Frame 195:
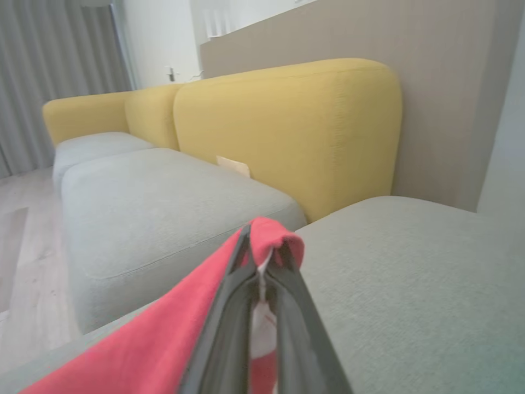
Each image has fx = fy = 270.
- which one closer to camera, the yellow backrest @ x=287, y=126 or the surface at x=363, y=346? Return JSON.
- {"estimate": "surface at x=363, y=346"}
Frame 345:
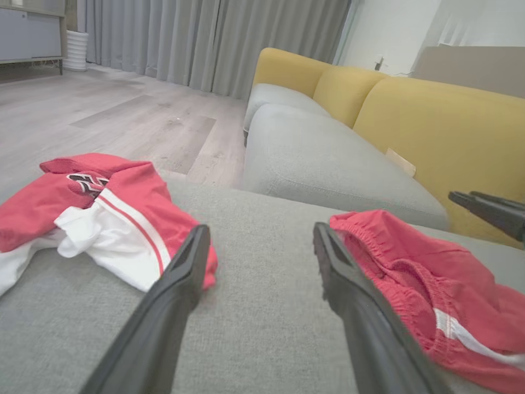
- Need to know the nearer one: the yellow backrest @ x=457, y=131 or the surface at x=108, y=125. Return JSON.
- {"estimate": "yellow backrest @ x=457, y=131"}
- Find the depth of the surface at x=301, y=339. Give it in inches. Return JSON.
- {"estimate_in": 8.8}
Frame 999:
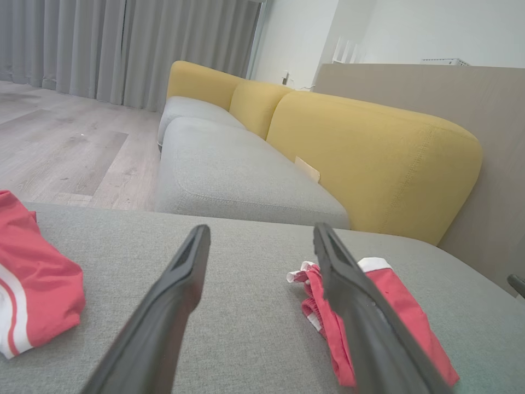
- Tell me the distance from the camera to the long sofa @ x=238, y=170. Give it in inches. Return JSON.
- {"estimate_in": 32.1}
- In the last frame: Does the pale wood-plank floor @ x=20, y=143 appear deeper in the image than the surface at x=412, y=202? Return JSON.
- {"estimate": true}
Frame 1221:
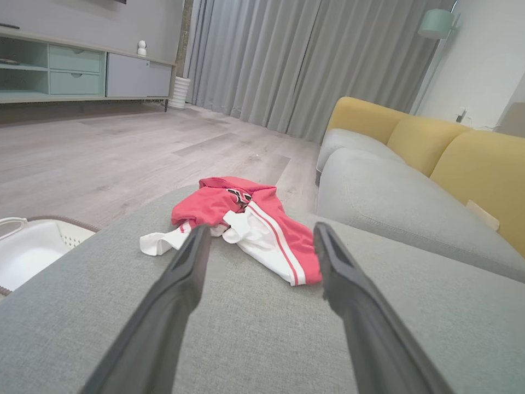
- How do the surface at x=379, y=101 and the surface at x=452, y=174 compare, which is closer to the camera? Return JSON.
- {"estimate": "surface at x=452, y=174"}
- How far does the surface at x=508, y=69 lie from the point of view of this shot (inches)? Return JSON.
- {"estimate_in": 68.0}
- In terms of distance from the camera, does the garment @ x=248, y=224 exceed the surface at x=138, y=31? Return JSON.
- {"estimate": false}
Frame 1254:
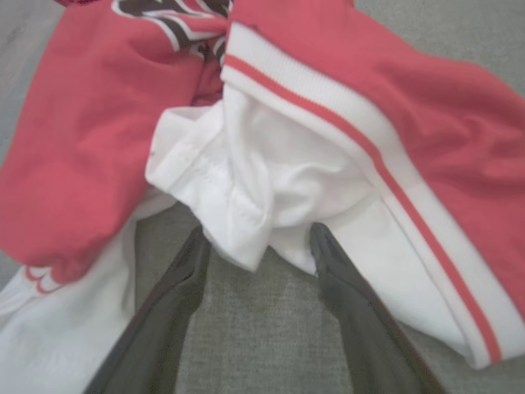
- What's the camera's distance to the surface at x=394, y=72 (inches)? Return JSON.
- {"estimate_in": 3.3}
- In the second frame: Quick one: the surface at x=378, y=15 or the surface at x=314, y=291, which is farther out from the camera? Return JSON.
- {"estimate": "surface at x=378, y=15"}
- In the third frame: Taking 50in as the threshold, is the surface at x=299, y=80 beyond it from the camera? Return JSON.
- {"estimate": true}
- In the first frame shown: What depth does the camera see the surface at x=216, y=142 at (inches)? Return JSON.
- {"estimate_in": 45.4}
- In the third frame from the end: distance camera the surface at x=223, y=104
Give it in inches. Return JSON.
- {"estimate_in": 112.1}
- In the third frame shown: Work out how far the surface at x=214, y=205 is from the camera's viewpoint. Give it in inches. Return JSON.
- {"estimate_in": 26.2}
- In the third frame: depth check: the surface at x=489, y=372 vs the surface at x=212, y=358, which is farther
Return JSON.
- {"estimate": "surface at x=489, y=372"}
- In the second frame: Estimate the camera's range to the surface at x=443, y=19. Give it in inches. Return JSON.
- {"estimate_in": 63.5}
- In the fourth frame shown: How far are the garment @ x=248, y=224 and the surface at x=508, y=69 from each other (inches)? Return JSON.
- {"estimate_in": 91.0}
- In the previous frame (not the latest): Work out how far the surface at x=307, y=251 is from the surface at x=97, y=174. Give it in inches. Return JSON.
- {"estimate_in": 49.0}
